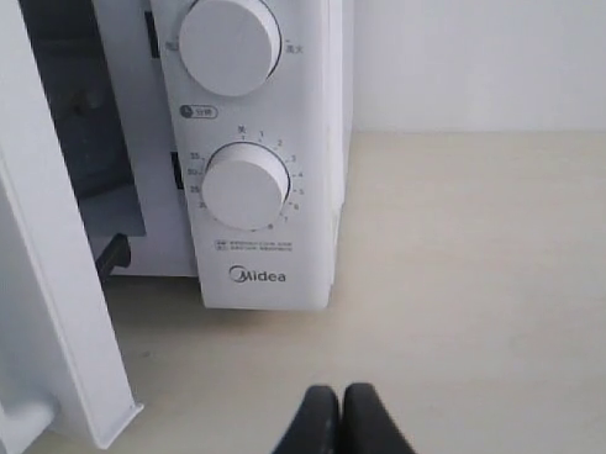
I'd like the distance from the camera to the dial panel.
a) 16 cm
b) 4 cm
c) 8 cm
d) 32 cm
d
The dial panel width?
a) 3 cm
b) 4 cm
b
